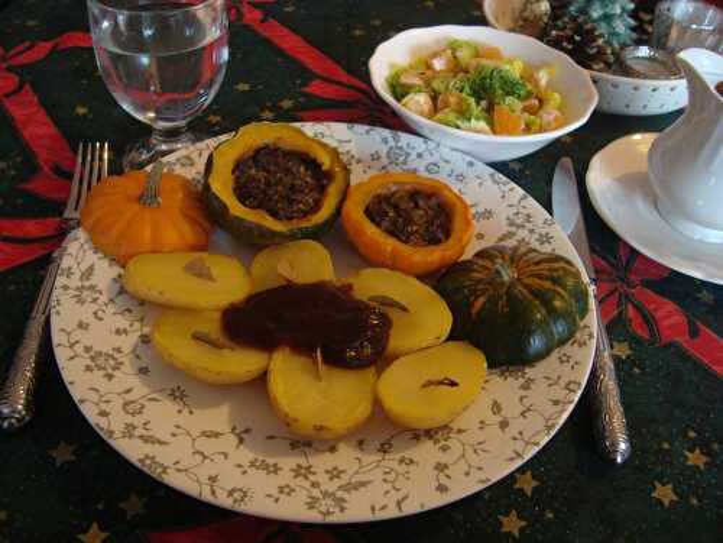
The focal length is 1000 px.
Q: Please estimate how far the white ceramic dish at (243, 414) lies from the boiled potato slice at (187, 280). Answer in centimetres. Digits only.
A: 7.9
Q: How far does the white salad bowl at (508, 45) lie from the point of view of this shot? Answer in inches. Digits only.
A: 28.5
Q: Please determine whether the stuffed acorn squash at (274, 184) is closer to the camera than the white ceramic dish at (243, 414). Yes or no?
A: no
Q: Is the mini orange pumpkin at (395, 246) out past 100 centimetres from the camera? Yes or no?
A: no
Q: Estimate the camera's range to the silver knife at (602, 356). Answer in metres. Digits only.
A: 0.540
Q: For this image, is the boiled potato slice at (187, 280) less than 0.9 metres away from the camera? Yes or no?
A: yes
